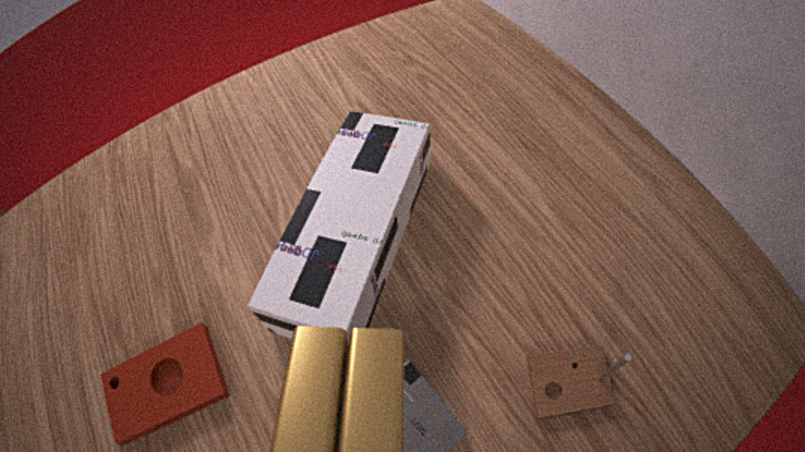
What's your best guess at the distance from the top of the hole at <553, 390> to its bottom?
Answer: 0.5 cm
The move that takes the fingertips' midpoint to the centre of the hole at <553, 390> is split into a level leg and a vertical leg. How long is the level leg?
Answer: 13.0 cm
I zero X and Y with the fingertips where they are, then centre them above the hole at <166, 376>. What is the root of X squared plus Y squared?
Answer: 23.1 cm
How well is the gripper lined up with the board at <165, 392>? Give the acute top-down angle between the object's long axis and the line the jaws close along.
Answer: 28°
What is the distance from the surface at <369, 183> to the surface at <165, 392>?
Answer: 27.5 cm
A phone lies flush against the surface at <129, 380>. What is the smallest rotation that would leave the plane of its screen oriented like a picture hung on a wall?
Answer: 90°
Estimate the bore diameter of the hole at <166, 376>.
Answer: 3.8 cm
